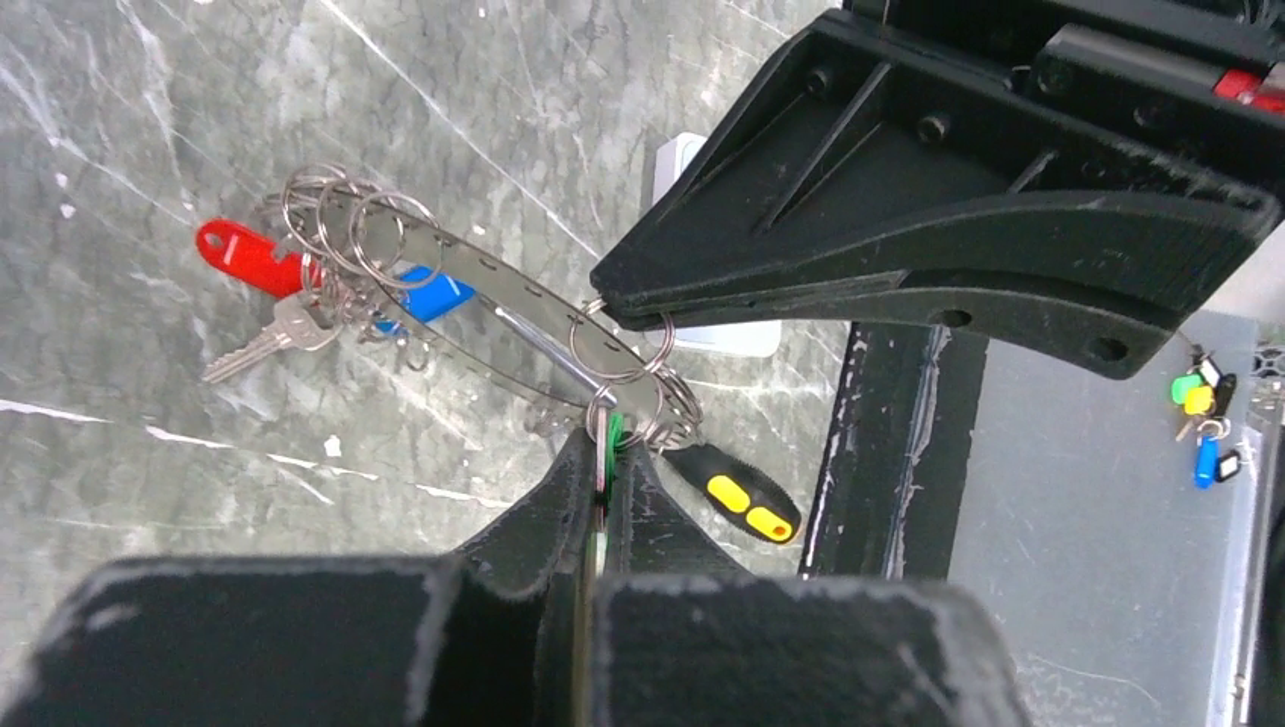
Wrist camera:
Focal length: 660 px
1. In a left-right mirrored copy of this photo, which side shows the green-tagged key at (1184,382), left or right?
left
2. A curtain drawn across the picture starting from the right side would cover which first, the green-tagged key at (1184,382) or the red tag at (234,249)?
the green-tagged key
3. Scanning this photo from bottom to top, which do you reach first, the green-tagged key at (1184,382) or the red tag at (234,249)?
the green-tagged key
